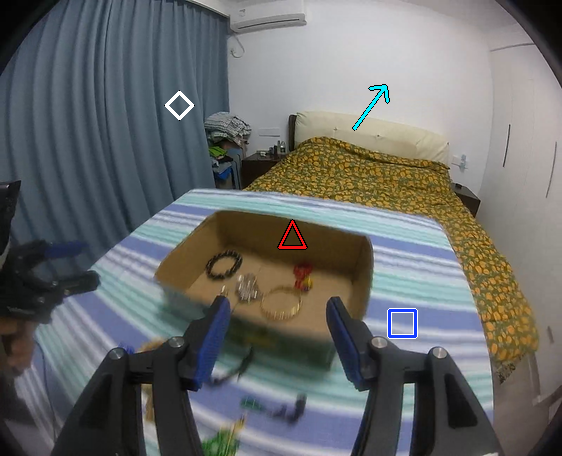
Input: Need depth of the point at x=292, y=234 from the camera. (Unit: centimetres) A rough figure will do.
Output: 38 centimetres.
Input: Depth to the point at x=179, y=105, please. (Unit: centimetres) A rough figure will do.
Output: 138 centimetres.
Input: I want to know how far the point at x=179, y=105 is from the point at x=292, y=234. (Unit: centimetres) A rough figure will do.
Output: 171 centimetres.
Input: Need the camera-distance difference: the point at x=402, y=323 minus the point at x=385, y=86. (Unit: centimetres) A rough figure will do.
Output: -124 centimetres.
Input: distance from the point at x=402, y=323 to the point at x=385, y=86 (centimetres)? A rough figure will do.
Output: 228 centimetres.
